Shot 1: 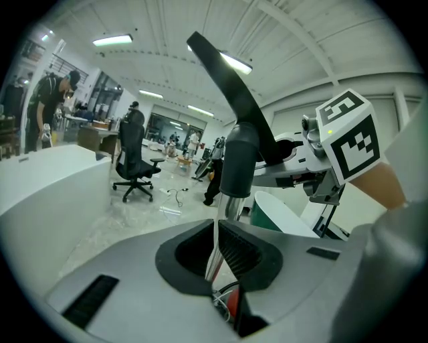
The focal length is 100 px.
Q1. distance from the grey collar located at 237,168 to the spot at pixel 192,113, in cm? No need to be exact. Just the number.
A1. 525

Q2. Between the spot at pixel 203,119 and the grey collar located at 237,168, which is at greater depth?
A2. spot at pixel 203,119

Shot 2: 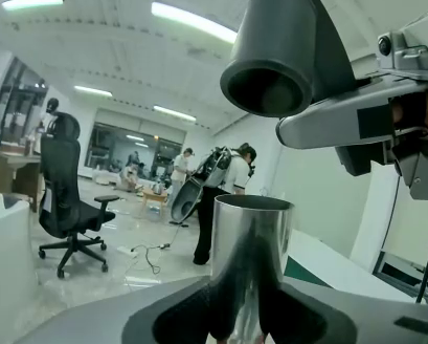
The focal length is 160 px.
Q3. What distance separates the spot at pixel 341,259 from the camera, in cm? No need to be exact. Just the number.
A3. 89

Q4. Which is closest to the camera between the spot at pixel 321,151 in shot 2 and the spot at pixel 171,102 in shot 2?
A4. spot at pixel 321,151 in shot 2

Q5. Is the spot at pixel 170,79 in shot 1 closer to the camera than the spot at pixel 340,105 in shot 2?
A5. nope

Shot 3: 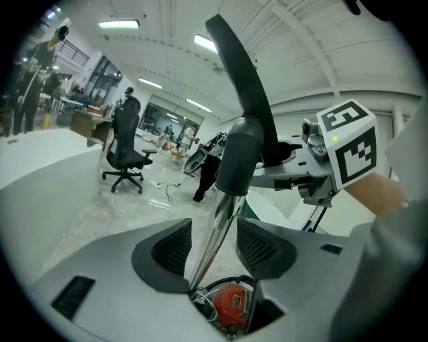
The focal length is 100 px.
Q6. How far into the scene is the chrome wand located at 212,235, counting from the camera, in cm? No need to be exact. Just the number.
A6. 11

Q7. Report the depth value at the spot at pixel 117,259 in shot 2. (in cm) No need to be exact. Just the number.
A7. 127

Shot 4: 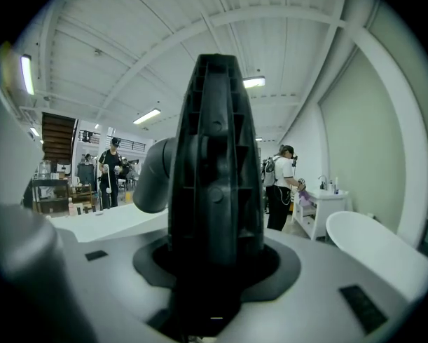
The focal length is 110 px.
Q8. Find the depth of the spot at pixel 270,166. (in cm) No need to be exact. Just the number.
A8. 134

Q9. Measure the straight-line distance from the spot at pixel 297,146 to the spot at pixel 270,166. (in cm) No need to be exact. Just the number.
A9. 232

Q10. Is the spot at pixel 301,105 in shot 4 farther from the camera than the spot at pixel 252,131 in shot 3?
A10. yep

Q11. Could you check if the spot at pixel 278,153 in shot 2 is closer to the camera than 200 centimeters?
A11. nope

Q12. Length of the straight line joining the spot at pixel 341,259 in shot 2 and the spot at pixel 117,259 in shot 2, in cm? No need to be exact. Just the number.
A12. 201

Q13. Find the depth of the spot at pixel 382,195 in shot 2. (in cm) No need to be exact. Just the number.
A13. 85

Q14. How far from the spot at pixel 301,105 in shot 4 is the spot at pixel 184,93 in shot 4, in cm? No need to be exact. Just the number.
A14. 280

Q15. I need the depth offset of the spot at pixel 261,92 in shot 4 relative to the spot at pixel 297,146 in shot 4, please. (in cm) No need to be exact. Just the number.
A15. -72

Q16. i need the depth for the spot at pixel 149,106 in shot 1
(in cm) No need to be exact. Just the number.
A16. 397

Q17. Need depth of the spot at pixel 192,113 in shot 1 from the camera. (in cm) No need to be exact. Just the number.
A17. 445

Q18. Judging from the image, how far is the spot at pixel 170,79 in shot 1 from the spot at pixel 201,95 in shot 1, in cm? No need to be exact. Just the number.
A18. 129

